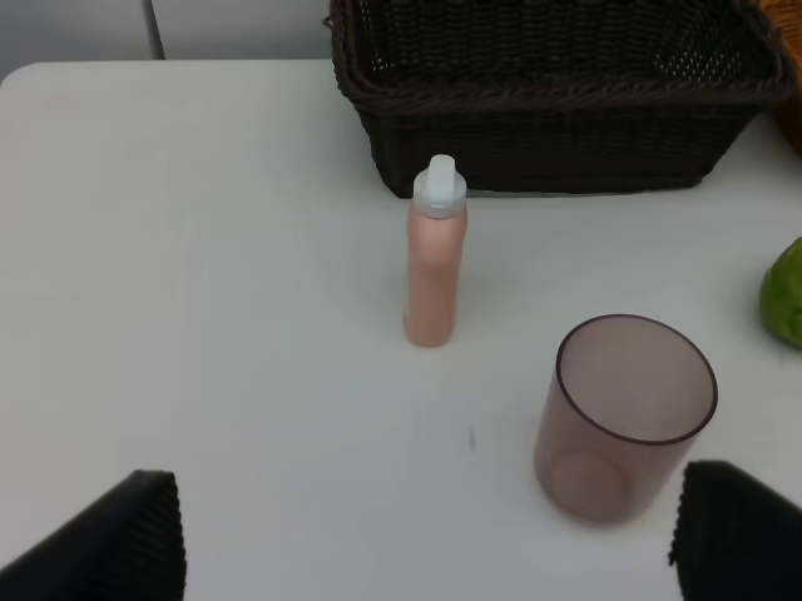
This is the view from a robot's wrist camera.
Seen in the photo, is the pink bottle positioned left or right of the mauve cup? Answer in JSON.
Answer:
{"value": "left"}
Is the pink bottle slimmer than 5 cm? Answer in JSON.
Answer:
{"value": true}
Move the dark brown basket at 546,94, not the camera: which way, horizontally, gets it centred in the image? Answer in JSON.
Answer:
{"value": "left"}
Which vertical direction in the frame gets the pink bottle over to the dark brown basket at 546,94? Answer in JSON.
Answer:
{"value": "up"}
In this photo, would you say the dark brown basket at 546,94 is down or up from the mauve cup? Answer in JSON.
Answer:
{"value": "up"}
